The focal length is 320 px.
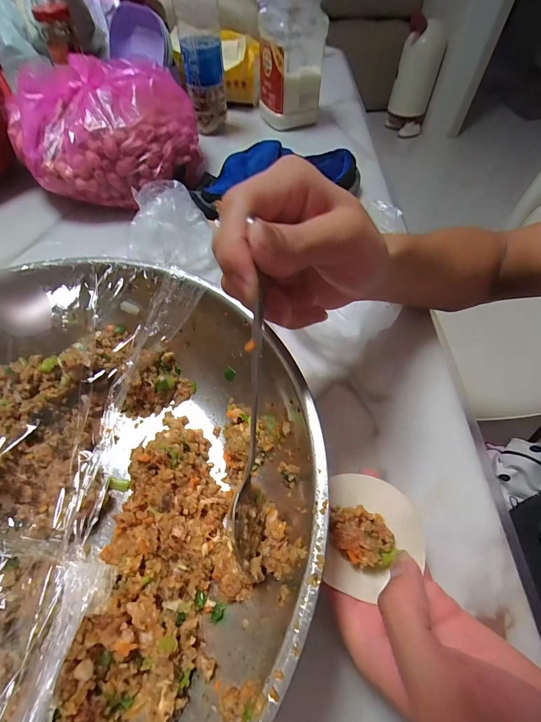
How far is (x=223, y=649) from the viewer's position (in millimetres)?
159

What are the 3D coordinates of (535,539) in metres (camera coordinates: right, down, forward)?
(0.309, 0.212, 0.361)

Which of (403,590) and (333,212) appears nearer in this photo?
(403,590)

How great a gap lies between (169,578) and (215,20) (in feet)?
2.330

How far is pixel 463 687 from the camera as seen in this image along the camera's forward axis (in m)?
0.108

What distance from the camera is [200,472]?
0.768 ft

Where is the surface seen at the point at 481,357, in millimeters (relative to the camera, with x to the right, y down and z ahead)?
(514, 0, 796)

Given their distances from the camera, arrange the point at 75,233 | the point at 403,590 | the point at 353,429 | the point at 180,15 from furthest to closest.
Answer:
the point at 180,15 → the point at 75,233 → the point at 353,429 → the point at 403,590

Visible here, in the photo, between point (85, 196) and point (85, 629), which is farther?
point (85, 196)

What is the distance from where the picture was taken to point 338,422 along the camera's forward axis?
0.272 meters

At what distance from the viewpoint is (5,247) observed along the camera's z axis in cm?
40.5

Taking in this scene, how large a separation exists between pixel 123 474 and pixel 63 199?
0.399 metres

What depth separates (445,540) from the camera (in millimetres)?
216

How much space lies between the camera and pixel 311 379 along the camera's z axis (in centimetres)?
29.5

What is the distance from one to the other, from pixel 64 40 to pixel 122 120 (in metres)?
0.432

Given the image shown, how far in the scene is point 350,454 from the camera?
255 millimetres

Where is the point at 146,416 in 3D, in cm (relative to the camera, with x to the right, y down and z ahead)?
(-10.9, 5.1, 27.2)

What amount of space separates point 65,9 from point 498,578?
0.989 meters

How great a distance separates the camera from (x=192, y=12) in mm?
539

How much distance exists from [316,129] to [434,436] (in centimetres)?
59.3

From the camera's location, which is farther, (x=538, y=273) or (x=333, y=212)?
(x=538, y=273)

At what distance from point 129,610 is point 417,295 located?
320 mm

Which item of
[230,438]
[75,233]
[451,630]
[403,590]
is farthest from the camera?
[75,233]
